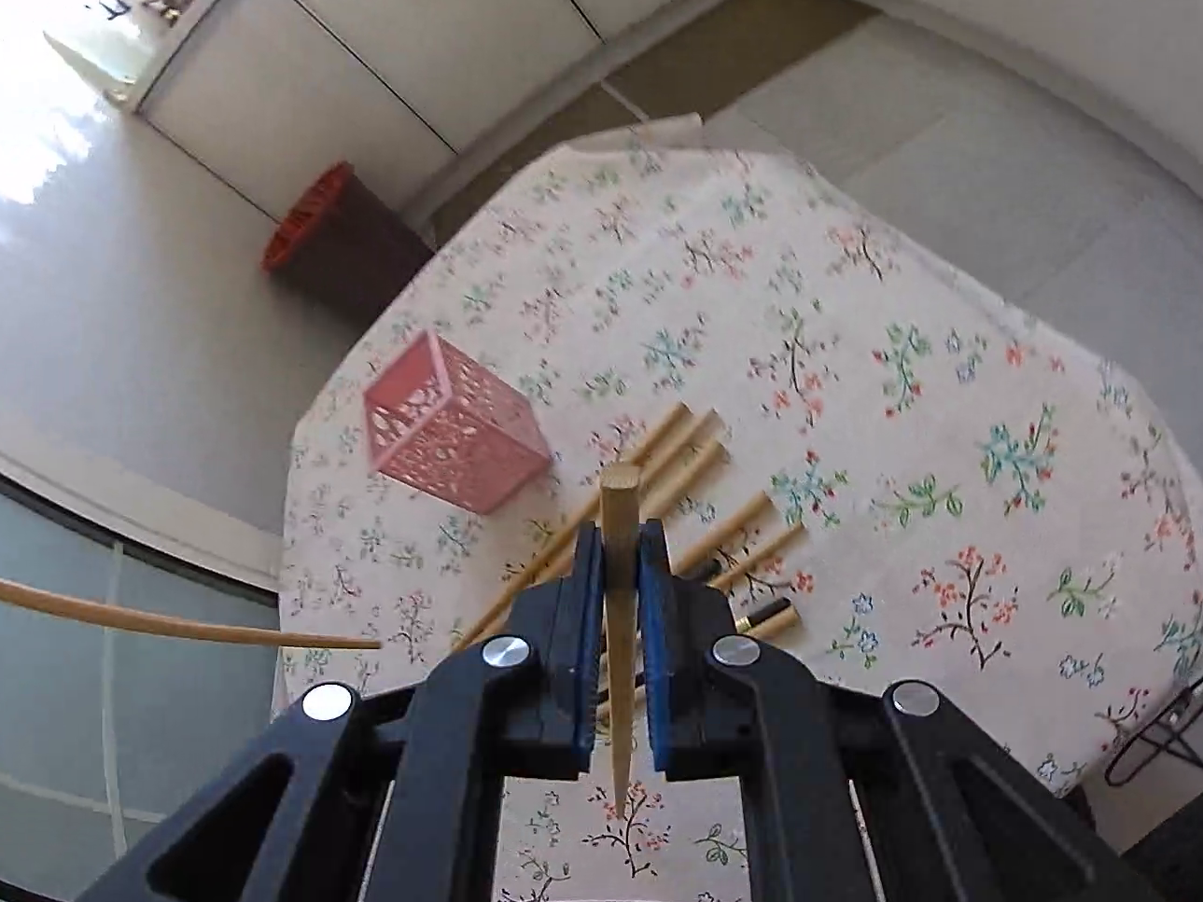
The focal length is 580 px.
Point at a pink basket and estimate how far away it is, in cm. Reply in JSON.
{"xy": [454, 437], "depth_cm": 33.6}
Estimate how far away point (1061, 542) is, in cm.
20.0
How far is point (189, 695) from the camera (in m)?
0.363
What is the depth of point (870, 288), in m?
0.312
